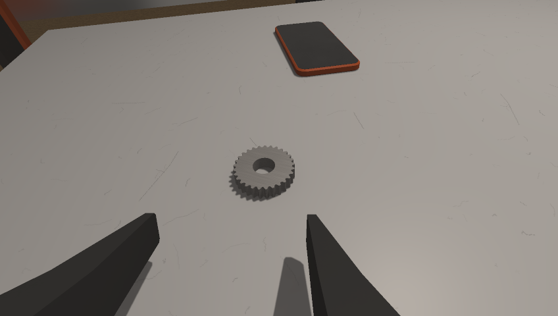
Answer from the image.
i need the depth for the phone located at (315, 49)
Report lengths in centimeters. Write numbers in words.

thirty-two centimetres

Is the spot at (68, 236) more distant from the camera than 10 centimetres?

yes

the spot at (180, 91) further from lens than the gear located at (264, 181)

yes

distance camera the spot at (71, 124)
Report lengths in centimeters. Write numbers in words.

twenty-four centimetres

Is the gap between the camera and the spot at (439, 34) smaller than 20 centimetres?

no

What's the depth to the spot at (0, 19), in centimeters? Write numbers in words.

one hundred sixty-three centimetres

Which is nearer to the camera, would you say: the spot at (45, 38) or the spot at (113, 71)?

the spot at (113, 71)

